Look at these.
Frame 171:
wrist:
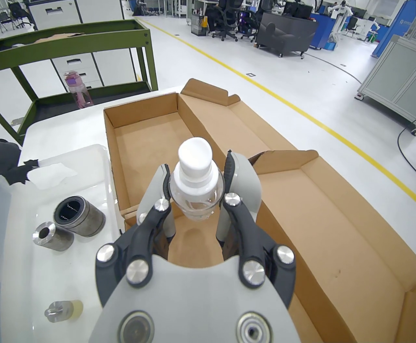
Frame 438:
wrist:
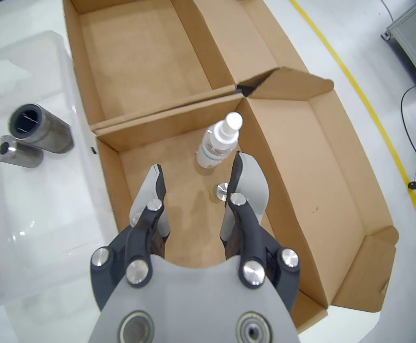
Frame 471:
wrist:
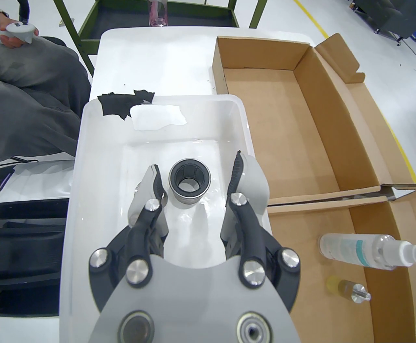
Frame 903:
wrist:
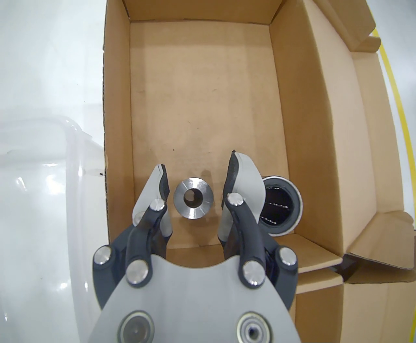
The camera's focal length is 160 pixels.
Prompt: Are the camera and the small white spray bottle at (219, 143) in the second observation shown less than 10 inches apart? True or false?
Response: true

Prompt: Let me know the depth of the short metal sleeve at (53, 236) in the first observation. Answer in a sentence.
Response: That's 9.2 inches.

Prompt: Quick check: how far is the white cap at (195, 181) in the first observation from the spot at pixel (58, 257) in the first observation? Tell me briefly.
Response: ~13.5 inches

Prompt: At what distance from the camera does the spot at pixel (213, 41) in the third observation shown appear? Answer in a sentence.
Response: I'd say 15.4 inches.

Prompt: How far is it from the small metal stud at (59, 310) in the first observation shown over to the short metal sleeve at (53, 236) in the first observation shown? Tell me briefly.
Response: roughly 4.3 inches

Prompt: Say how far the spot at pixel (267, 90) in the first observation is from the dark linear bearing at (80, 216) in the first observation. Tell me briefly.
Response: ~88.9 inches

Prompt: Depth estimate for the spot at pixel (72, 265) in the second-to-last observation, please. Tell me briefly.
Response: 5.1 inches, roughly.

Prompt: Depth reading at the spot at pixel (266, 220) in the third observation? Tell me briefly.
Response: 6.1 inches from the camera.

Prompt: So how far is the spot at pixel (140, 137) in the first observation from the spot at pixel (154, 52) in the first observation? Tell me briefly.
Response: Just about 119.6 inches.

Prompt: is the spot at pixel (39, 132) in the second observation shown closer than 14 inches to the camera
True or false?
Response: true

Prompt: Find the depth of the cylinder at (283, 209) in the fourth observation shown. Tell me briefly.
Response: Estimated at 5.5 inches.

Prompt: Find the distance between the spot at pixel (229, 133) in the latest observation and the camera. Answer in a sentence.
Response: The camera is 8.1 inches from the spot at pixel (229, 133) in the latest observation.

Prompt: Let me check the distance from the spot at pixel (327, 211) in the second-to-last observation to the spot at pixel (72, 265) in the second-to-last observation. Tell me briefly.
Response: Approximately 14.2 inches.

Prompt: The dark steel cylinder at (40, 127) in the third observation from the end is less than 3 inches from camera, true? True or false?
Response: false

